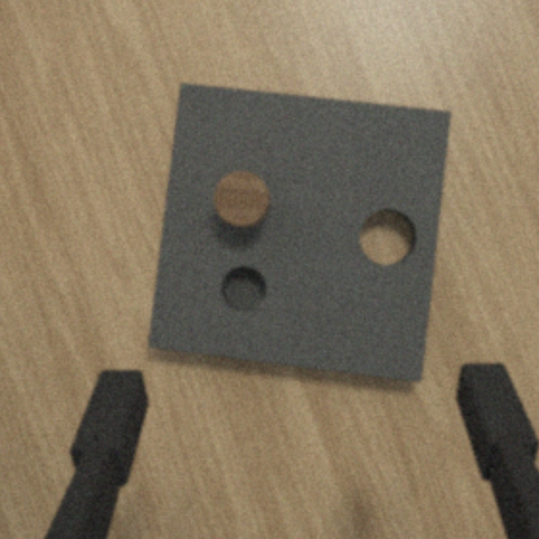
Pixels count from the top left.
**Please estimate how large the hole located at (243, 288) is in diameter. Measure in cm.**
2

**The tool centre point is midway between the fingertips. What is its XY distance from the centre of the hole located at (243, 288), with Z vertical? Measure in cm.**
3

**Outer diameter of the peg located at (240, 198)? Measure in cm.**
2

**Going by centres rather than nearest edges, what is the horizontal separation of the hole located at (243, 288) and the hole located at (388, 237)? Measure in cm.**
6

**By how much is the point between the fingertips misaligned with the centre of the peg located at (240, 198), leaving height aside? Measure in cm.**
6

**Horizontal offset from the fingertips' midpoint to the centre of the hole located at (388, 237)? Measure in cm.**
5

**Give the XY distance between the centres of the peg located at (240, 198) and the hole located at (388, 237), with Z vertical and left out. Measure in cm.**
6

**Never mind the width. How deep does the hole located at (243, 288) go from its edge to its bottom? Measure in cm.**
1

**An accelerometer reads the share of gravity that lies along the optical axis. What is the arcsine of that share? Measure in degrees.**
86

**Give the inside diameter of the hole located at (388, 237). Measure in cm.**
2

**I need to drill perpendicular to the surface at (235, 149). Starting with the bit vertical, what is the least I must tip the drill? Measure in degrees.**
0

